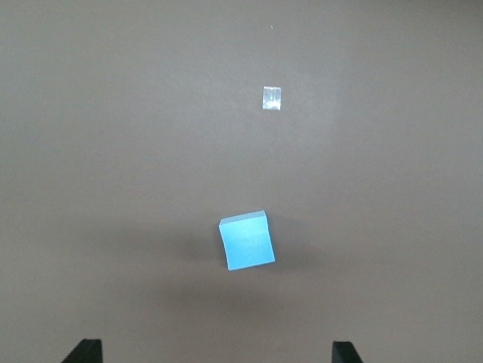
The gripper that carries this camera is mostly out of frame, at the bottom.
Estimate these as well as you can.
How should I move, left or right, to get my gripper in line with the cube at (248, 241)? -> Right
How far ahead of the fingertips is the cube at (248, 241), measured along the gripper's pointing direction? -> 332 mm
